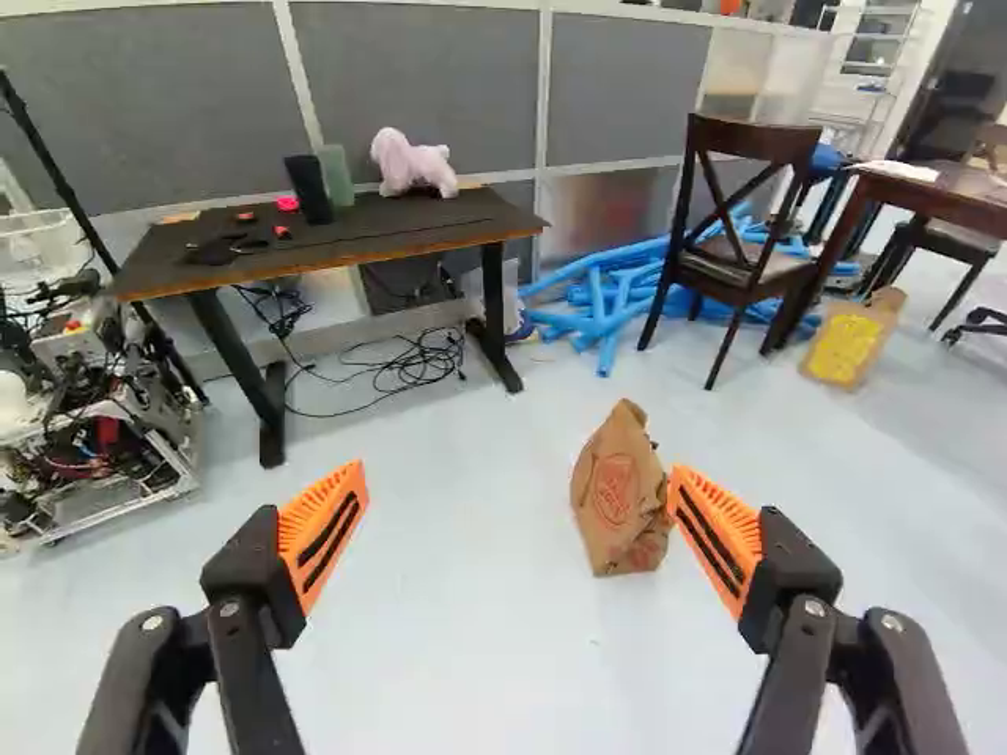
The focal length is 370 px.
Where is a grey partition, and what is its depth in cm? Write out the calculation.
Pixel: (417, 96)
Edges: (312, 92), (535, 92)
Size in pixels = 535 - 312 = 223 px
Actual size ≈ 81.5 cm
Depth = focal length × actual size / size in pixels = 370 × 81.5 / 223 = 135.2 cm
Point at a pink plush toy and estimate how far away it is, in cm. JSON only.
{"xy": [414, 162], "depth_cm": 132.1}
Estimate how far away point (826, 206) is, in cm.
227.7
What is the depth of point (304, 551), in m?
0.125
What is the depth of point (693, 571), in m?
0.997
